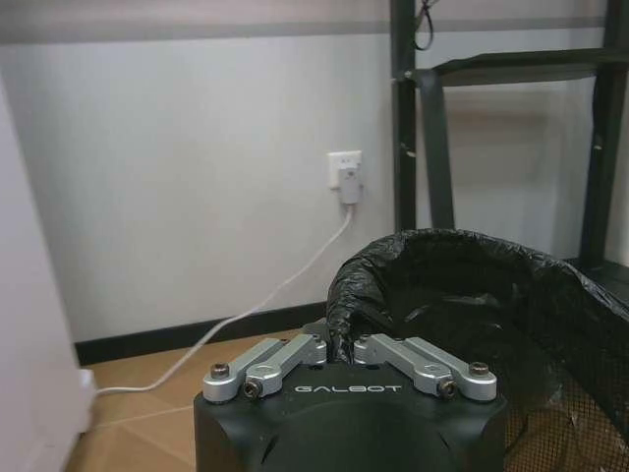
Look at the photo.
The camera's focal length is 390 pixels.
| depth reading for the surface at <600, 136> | 921 millimetres. |
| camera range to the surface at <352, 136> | 919 millimetres. |
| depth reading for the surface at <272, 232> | 935 millimetres. |
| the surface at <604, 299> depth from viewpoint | 251 millimetres. |
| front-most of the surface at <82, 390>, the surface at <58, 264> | The surface at <82, 390>. |
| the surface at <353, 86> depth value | 889 millimetres. |
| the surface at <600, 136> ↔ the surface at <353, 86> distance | 611 millimetres. |
